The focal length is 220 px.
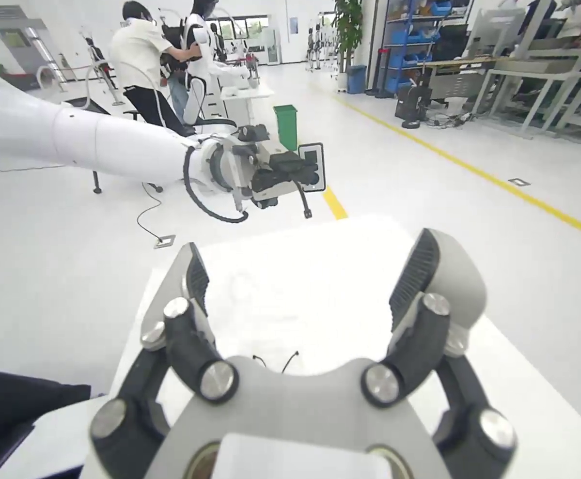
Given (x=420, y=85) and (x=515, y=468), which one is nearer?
(x=515, y=468)

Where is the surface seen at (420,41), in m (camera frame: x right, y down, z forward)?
(2.197, -3.326, 3.340)

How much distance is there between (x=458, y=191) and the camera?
1.77 metres

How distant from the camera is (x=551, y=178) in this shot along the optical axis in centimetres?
178.7

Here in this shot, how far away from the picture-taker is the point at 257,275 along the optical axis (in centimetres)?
46.6

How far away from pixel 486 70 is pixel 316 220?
354.3cm

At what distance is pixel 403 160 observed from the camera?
225.5 cm

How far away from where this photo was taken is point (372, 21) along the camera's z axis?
360.5 centimetres

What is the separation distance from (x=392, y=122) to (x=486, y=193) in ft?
6.56

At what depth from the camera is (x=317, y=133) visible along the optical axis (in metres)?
3.01

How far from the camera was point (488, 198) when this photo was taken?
1671mm

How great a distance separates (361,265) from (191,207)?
5.817 ft

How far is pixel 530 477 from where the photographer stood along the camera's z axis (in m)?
0.23

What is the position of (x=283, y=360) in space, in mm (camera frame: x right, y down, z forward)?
(-9, 185, 342)

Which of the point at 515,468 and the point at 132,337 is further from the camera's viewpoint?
the point at 132,337

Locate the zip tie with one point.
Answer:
[304, 205]

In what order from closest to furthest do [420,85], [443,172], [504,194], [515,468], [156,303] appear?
[156,303]
[515,468]
[504,194]
[443,172]
[420,85]
